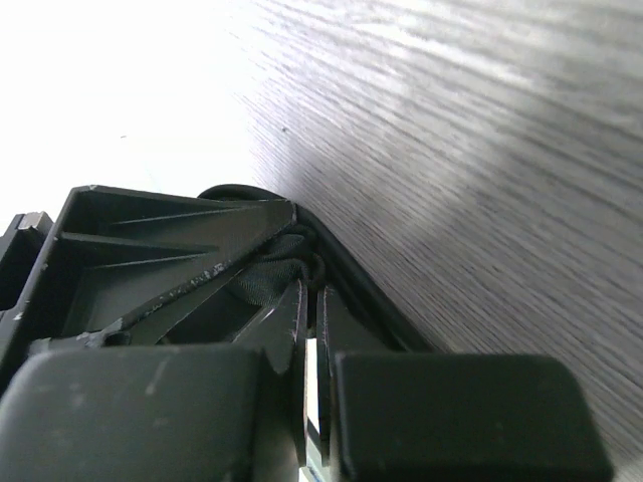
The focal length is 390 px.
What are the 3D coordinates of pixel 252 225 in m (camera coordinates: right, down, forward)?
(-0.026, -0.006, 0.144)

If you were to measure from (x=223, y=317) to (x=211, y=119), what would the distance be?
121mm

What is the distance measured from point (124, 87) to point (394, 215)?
44.6cm

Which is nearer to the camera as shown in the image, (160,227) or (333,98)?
(333,98)

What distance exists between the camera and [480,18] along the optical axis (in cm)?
6.8

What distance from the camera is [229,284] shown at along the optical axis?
0.493 feet

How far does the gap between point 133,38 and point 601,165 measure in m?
0.340

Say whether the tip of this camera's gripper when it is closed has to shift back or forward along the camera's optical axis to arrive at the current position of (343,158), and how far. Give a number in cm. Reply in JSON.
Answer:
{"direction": "back", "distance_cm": 2.8}

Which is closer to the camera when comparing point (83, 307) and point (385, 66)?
point (385, 66)

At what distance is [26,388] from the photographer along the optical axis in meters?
0.033

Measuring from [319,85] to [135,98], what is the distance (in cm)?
36.5

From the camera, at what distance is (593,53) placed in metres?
0.056

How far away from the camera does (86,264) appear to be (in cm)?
13.4

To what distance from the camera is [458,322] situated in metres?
0.105

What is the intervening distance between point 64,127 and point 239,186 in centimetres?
59.8

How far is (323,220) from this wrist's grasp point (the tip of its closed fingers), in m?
0.026

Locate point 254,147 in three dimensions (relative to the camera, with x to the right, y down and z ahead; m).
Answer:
(-0.031, -0.042, 0.178)

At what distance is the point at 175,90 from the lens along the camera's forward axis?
0.256 meters

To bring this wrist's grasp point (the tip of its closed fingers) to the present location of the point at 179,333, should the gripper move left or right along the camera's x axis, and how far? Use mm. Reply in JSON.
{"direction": "left", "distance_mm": 48}

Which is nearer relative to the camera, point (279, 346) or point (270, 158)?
point (279, 346)

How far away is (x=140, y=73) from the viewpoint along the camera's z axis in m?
0.334

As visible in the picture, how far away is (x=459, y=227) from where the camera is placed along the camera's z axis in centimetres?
9.1

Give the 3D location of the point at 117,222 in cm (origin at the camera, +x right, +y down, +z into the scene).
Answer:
(-7.8, -0.7, 14.9)

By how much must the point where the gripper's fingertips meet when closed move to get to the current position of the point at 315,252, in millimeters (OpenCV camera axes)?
(0, -13, 3)

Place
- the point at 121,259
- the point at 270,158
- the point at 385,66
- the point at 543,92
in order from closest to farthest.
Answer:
the point at 543,92
the point at 385,66
the point at 121,259
the point at 270,158

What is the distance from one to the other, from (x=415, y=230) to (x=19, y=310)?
4.27 inches

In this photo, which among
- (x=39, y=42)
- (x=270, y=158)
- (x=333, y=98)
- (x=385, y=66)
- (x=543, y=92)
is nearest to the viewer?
(x=543, y=92)
